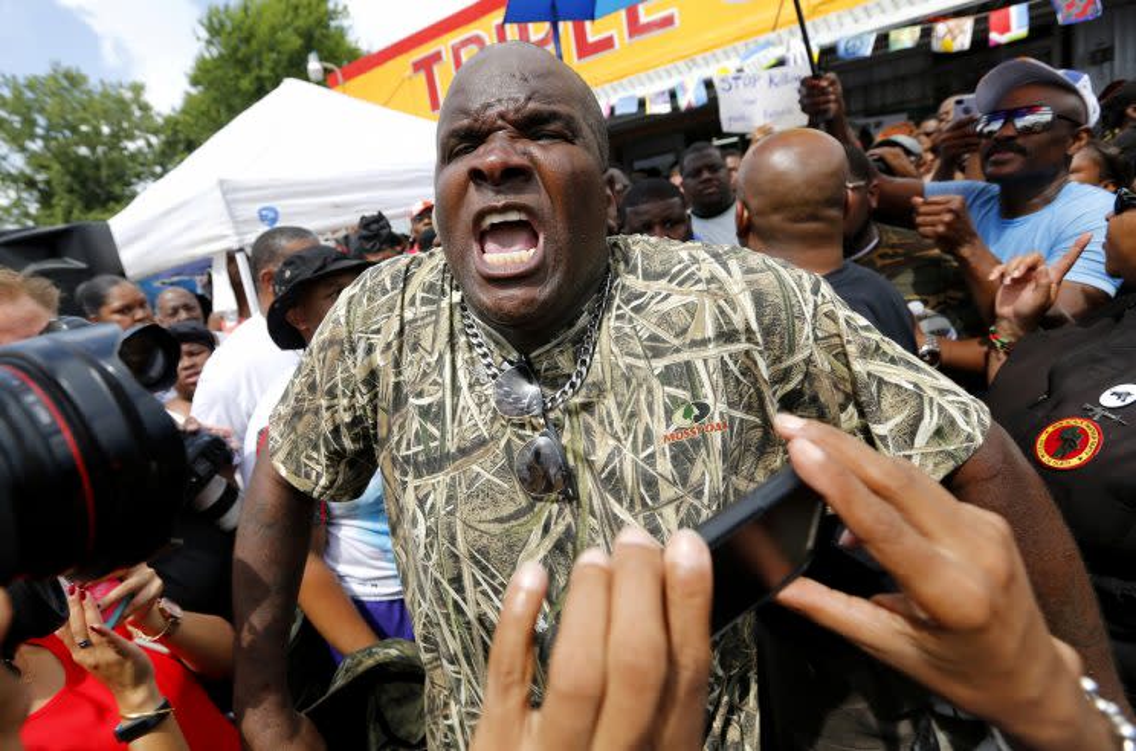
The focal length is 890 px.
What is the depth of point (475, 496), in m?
0.930
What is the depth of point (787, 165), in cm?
149.2
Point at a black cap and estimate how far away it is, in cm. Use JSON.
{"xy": [296, 283], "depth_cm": 182.8}
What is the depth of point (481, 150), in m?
0.955
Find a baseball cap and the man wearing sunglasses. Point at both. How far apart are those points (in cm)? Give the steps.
Baseball cap: pixel (1034, 75), depth ≈ 193.1 cm
Man wearing sunglasses: pixel (1017, 186), depth ≈ 191.3 cm
Gap across the image ≈ 25.1 cm
Depth gap = 193.1 - 191.3 = 1.8 cm
Distance = √(gap across the image² + depth gap²) = √(25.1² + 1.8²) = 25.2 cm
